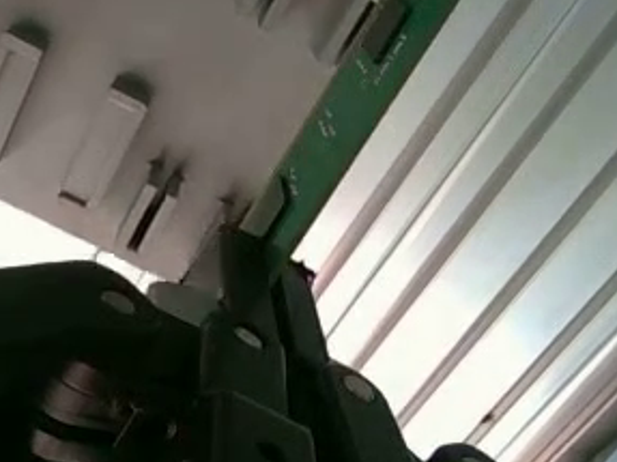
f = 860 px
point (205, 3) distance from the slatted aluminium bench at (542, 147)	6.2 in
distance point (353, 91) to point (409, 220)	9.4 in
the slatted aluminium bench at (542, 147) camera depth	15.4 in
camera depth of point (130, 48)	14.0 in
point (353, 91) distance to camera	6.5 in
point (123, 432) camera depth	4.4 in
